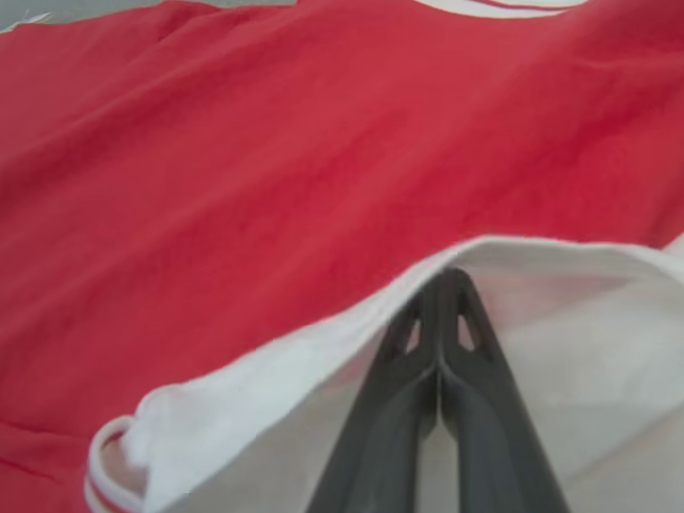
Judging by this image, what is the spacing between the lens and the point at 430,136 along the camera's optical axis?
0.465 feet

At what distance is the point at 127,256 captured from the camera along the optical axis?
0.154m

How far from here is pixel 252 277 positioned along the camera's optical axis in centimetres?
14.1

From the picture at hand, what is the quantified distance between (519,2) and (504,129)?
82 mm

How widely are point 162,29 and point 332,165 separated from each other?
0.126 meters

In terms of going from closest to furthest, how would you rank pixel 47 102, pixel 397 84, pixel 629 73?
1. pixel 629 73
2. pixel 397 84
3. pixel 47 102

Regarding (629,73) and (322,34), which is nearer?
(629,73)

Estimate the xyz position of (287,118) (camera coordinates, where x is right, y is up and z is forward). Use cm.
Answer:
(-1.7, 4.5, 17.6)

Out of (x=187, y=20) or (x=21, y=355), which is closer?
(x=21, y=355)

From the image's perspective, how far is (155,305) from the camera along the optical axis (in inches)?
5.68

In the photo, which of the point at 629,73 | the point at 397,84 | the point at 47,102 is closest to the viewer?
the point at 629,73

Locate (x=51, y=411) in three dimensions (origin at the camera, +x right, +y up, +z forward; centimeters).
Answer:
(-6.7, -3.7, 13.4)

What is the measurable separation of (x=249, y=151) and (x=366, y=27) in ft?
0.211

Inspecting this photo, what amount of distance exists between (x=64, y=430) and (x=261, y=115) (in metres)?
0.106

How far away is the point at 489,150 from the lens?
128mm

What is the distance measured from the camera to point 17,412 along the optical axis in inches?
5.41

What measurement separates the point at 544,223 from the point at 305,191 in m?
0.069

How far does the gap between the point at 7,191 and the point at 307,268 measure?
4.64 inches

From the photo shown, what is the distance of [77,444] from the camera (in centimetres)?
12.6

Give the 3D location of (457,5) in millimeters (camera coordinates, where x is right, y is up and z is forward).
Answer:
(41, 91, 184)

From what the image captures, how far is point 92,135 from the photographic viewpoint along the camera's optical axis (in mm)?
195

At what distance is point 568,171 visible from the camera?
0.400 feet

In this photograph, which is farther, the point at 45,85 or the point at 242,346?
the point at 45,85
